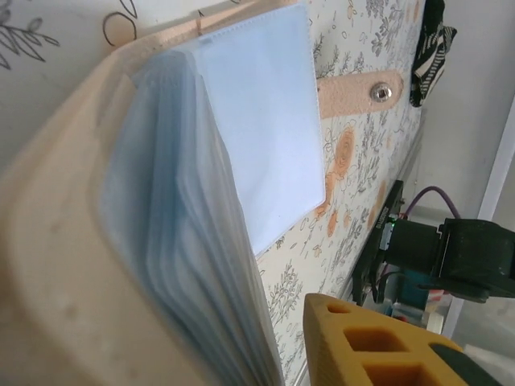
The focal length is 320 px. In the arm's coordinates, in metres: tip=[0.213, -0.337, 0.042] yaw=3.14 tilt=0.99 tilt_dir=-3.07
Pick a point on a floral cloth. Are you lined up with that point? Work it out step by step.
Floral cloth: pixel (360, 36)
Going straight down, the gripper lands at: (180, 274)
Gap right in the image: about 0.179 m
Gap up in the image: about 0.085 m
Image right, in the arm's axes = (cos(yaw), sin(yaw)) = (cos(3.14), sin(3.14)) = (-1.000, 0.002)
Image up, in the arm's axes = (-sin(yaw), cos(yaw)) = (-0.002, -1.000)
Move = gap right * image right + gap up * image up = 0.179 * (-1.000, 0.002) + 0.085 * (-0.002, -1.000) = (-0.179, -0.085) m
Target = tip + move = (0.213, -0.337) + (-0.179, -0.085) = (0.034, -0.422) m
Distance to move = sqrt((-0.179)^2 + (-0.085)^2) = 0.198 m
Lined up (within 0.02 m)? 0.198 >= 0.02, so no
